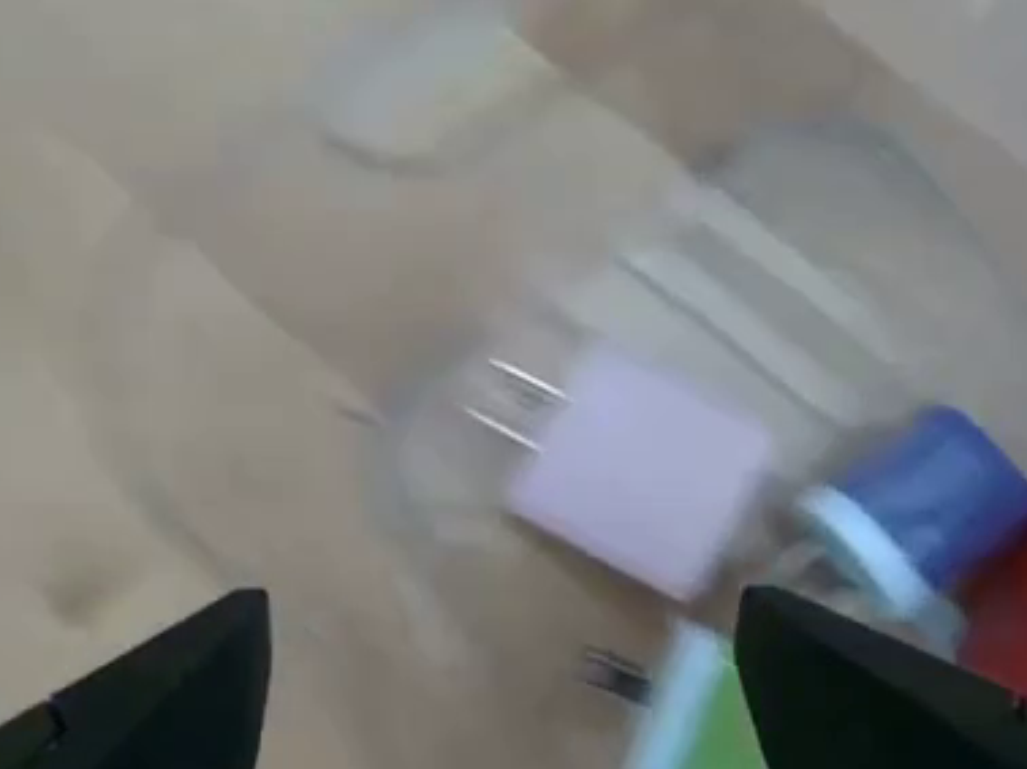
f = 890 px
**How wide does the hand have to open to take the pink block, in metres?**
Around 0.04 metres

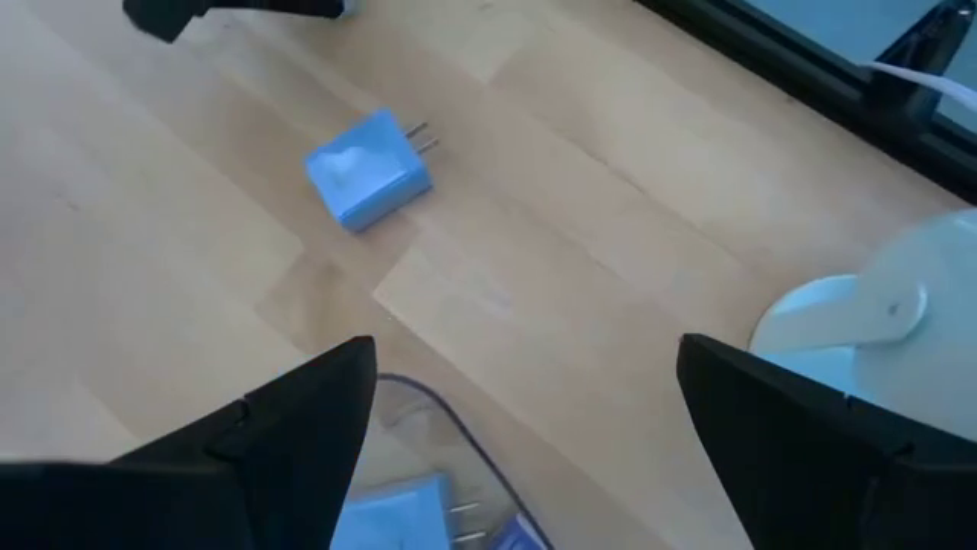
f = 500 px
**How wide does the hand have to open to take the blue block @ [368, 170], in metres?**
Around 0.05 metres

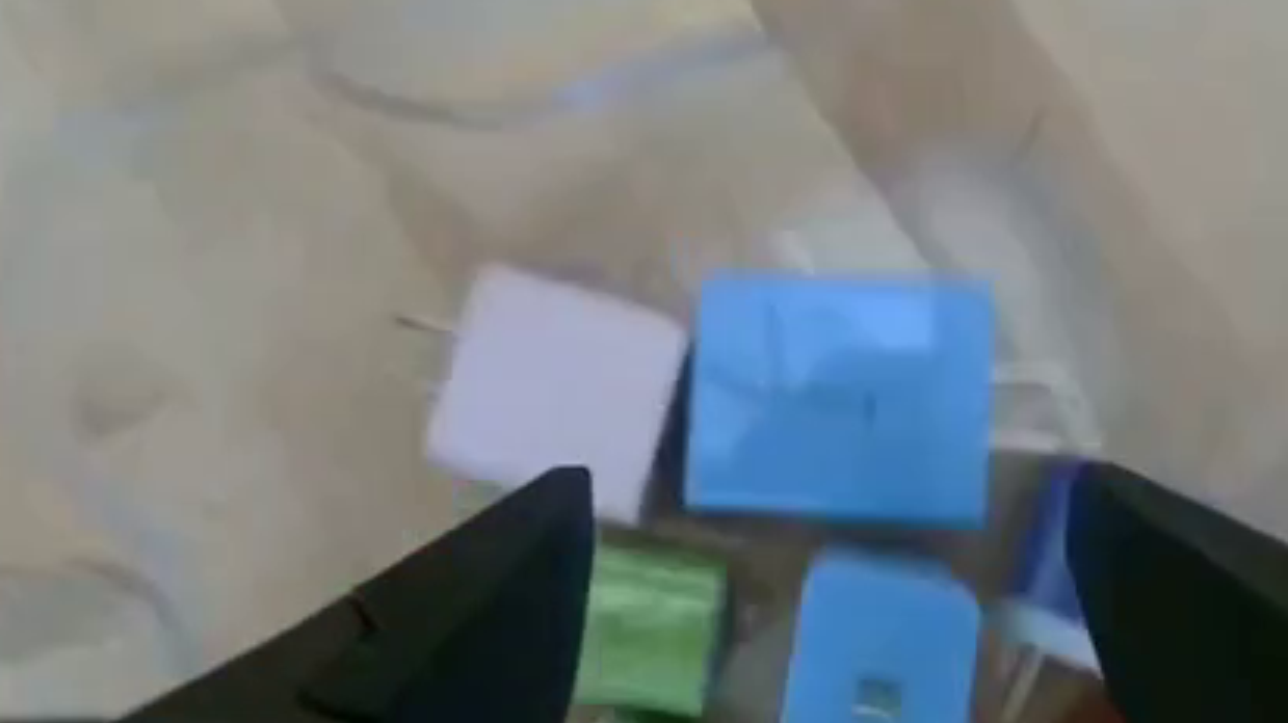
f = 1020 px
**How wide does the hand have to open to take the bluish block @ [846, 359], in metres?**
Around 0.05 metres

